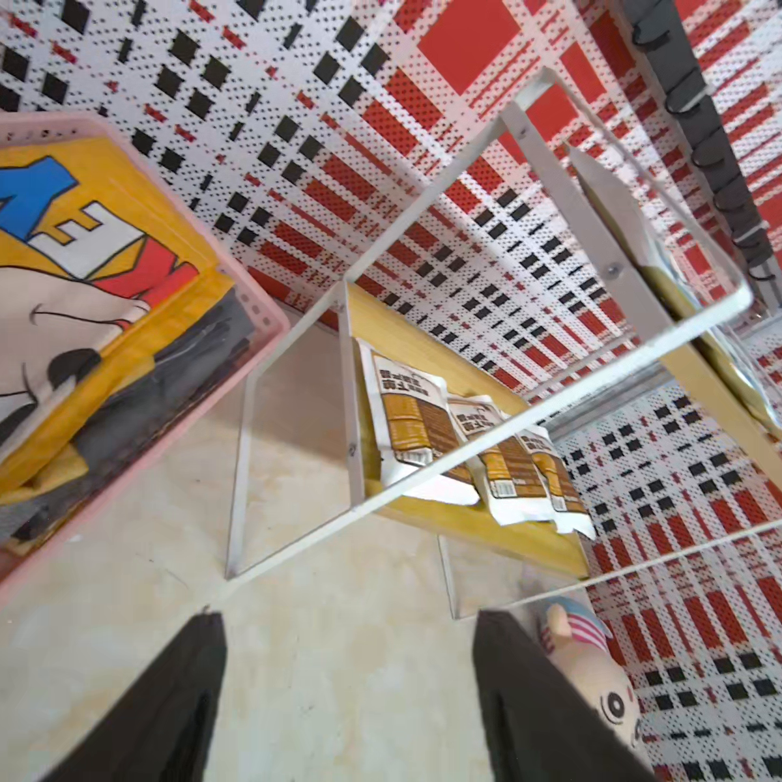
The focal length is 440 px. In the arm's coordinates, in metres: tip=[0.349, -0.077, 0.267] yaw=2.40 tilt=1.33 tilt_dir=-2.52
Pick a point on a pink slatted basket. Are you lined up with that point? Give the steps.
Pink slatted basket: pixel (257, 318)
Going straight down, the gripper lands at: (45, 768)
Offset right in the image ≈ 0.032 m
Offset up in the image ≈ 0.321 m
Image right, in the arm's axes = (cos(yaw), sin(yaw)) = (cos(2.40), sin(2.40)) = (-0.737, 0.675)
Image up, in the arm's axes = (-sin(yaw), cos(yaw)) = (-0.675, -0.737)
Move = offset right * image right + offset up * image up = 0.032 * (-0.737, 0.675) + 0.321 * (-0.675, -0.737) = (-0.240, -0.215) m
Goal = tip + move = (0.349, -0.077) + (-0.240, -0.215) = (0.109, -0.292) m
Length of the move = sqrt((-0.240)^2 + (-0.215)^2) = 0.322 m
Lined up (within 0.02 m)? 0.322 >= 0.02, so no
